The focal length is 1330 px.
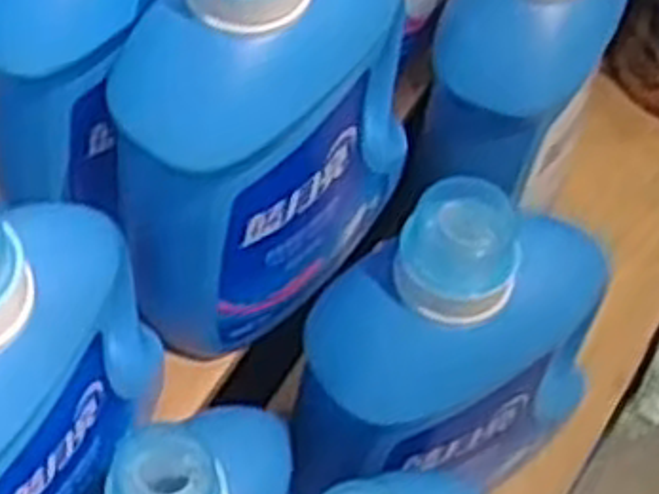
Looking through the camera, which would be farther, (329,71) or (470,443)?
(470,443)

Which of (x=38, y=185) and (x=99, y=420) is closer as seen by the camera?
(x=99, y=420)

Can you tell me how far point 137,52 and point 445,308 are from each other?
0.207m

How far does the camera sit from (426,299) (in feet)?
2.293

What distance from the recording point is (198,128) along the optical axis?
2.179 feet

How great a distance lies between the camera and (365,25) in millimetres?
697

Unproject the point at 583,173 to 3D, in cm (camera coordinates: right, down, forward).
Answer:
(19.6, -5.7, 107.3)

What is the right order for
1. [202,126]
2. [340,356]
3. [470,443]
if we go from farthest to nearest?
[470,443]
[340,356]
[202,126]

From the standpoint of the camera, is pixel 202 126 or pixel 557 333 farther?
pixel 557 333

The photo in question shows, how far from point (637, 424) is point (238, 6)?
1.147 meters

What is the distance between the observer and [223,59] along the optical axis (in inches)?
25.87

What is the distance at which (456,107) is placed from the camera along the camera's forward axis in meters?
0.891

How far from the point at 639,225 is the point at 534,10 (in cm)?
26.7

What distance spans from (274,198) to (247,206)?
0.017 meters

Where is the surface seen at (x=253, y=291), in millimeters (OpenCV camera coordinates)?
(-44, 26, 768)

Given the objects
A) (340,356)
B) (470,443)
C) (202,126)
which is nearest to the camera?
(202,126)

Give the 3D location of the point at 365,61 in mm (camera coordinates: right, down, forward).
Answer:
(19, -99, 716)

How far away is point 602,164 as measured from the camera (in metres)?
1.075

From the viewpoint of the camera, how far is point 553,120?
2.896ft

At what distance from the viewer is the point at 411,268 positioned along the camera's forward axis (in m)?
0.698

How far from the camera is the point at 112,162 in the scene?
2.421 feet

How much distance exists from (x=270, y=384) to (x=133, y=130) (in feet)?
0.973

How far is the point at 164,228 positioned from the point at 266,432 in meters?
0.129
